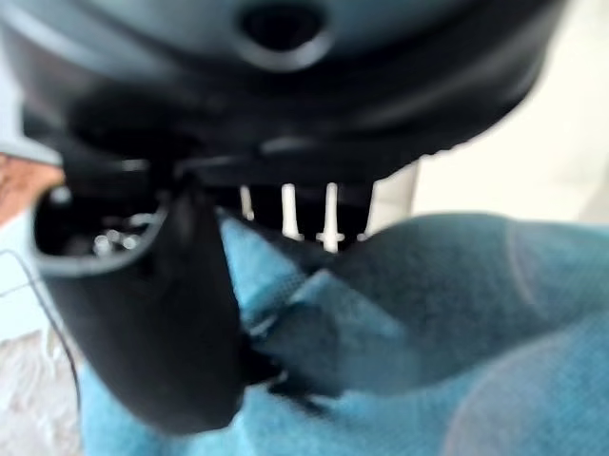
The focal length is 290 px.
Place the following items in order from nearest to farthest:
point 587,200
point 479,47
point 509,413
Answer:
point 479,47 < point 509,413 < point 587,200

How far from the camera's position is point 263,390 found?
87 mm

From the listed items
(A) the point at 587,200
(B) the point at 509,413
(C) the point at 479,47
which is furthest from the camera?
(A) the point at 587,200

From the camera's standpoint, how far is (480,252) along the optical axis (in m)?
0.09

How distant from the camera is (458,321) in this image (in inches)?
3.60

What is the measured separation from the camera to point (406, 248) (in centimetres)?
9.4

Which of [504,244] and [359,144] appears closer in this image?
[359,144]

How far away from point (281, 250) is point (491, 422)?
3.20 inches

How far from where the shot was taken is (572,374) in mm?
79

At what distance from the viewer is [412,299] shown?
0.300 ft

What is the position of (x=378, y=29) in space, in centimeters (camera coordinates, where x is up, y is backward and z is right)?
(3.1, -4.3, 1.1)

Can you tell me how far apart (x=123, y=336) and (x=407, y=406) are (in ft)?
0.27

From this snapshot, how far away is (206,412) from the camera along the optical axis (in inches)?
3.09

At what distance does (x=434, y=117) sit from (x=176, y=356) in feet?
0.25

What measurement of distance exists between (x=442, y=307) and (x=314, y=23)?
0.278 ft

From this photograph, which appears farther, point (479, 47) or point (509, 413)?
point (509, 413)

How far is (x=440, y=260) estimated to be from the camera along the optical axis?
0.09 meters

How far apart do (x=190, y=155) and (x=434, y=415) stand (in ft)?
0.33

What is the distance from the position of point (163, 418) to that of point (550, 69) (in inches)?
20.39

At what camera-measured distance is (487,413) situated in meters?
0.08

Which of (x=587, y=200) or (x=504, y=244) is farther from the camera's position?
(x=587, y=200)

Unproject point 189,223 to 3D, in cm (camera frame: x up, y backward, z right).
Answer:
(0.3, -6.1, -2.4)

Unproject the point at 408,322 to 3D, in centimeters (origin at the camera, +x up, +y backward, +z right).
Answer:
(-2.7, -9.1, 3.3)
